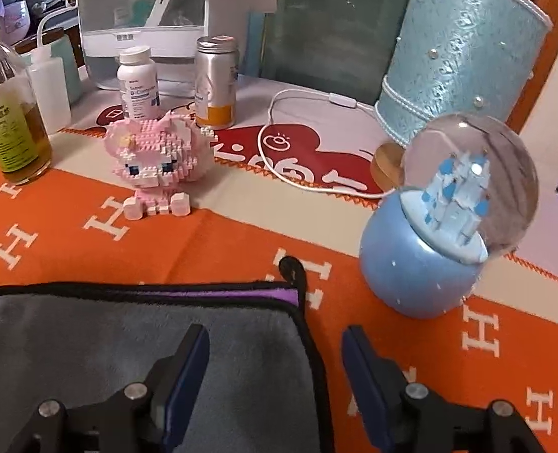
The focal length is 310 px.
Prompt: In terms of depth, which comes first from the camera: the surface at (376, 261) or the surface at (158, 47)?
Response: surface at (376, 261)

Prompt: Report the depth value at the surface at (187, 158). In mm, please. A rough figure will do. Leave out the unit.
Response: 245

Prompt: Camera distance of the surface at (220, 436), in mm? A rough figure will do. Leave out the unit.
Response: 140

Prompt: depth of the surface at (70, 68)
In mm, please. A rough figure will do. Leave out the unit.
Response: 342

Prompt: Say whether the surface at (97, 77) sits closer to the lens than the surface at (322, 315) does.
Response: no

